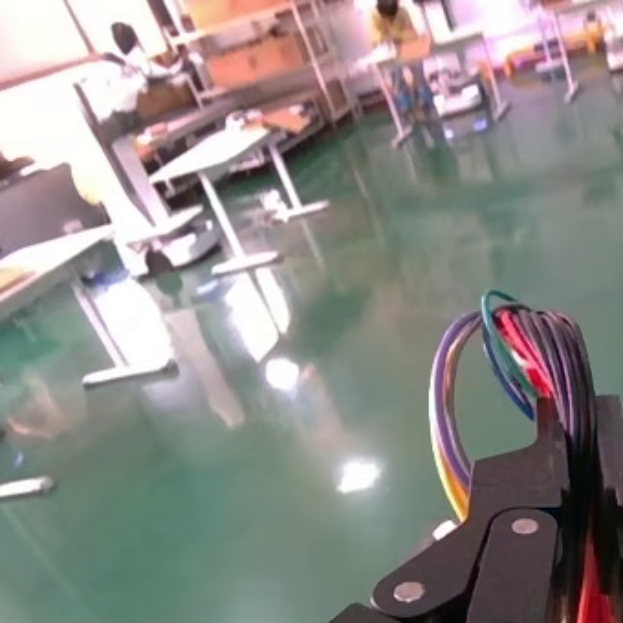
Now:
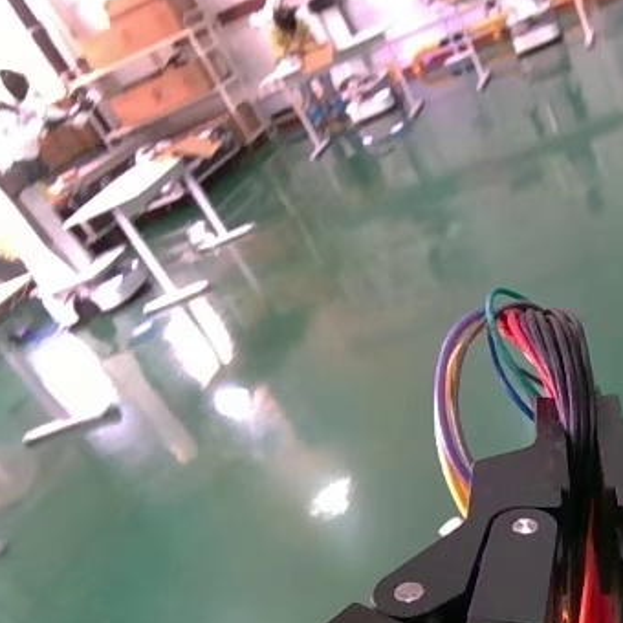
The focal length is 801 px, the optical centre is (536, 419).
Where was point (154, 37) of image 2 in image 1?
[259, 5]
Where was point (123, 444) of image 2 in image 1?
[177, 401]
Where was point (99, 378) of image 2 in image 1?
[160, 331]
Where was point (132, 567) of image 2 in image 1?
[171, 523]
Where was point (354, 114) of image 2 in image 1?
[440, 106]
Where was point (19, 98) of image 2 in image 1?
[125, 51]
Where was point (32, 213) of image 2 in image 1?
[120, 162]
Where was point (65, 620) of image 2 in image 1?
[100, 565]
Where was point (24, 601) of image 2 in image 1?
[64, 541]
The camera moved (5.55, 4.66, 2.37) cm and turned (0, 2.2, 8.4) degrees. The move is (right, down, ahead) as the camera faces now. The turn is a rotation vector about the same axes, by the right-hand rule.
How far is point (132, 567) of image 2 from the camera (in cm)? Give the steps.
Same point in image 1: (171, 523)
Lens distortion: small
Corrected for the turn = (171, 523) rotated by (0, -2.2, -8.4) degrees = (153, 580)
Shift in x = 153 - 132 = 21 px
Pixels from centre = 153 - 536 = -383 px
Depth = (focal length * move right - pixels from centre * move ahead) / shift = (801 * 5.55 - (-383) * 2.37) / 21 = (4445.55 - (-907.71)) / 21 = 5353.26 / 21 = 254.9 cm
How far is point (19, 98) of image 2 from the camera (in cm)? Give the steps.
Same point in image 1: (125, 51)
Lens distortion: too large to triangulate
Depth by eye ≈ 414.3 cm
